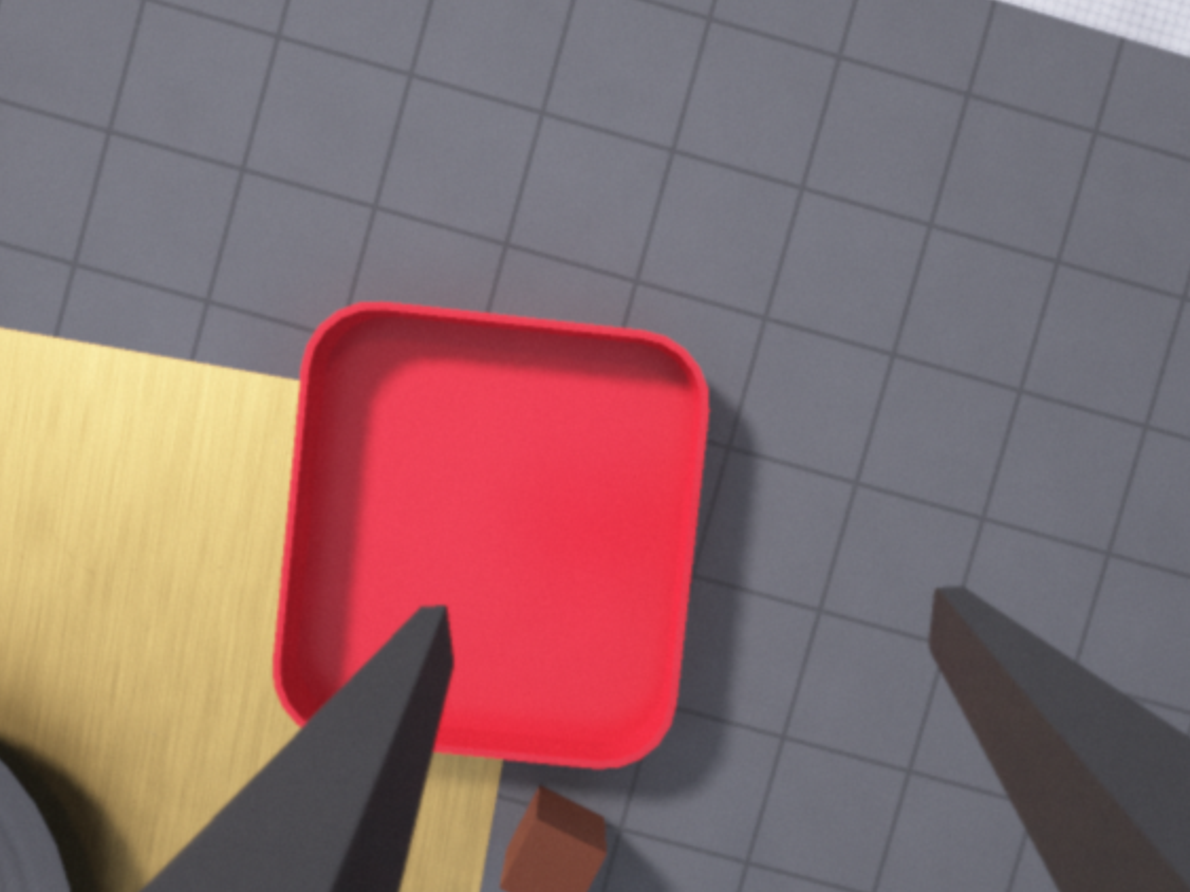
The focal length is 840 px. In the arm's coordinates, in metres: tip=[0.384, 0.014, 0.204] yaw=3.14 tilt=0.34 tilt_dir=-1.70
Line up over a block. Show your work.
Block: at (554, 855)
Going straight down, the gripper lands at: (631, 517)
Error right in the image ~ -0.031 m
Error up in the image ~ -0.106 m
Image right, in the arm's axes = (cos(yaw), sin(yaw)) = (cos(3.14), sin(3.14)) = (-1.000, 0.002)
Image up, in the arm's axes = (-sin(yaw), cos(yaw)) = (-0.002, -1.000)
Move = error right * image right + error up * image up = -0.031 * (-1.000, 0.002) + (-0.106) * (-0.002, -1.000) = (0.031, 0.106) m
Goal = tip + move = (0.384, 0.014) + (0.031, 0.106) = (0.415, 0.120) m
Distance to move = sqrt(0.031**2 + 0.106**2) = 0.110 m
Lined up already (within 0.02 m)? 0.110 >= 0.02, so no
